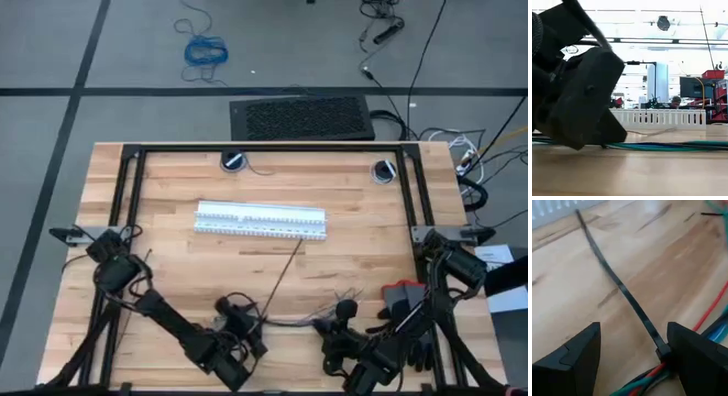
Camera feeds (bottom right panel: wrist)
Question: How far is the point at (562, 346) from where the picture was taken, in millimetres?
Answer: About 70 millimetres

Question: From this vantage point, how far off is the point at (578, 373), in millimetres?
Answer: About 62 millimetres

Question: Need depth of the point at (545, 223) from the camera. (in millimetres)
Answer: About 215 millimetres

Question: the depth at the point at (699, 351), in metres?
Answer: About 0.072 metres

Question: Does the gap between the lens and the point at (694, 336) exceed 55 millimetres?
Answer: Yes

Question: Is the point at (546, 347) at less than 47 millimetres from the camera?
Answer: No

